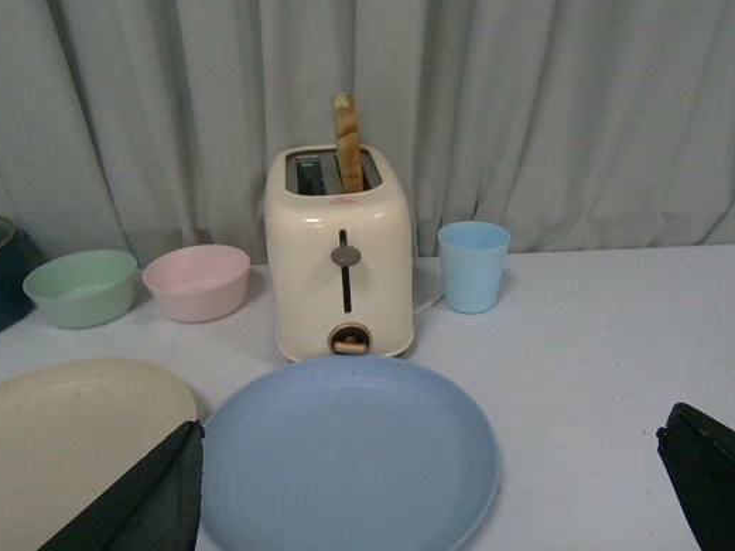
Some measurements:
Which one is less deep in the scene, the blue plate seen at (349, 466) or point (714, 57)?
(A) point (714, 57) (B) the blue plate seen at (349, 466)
B
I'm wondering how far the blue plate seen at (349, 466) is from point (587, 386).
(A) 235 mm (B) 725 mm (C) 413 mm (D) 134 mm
A
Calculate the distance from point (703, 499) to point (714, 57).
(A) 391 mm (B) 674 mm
B
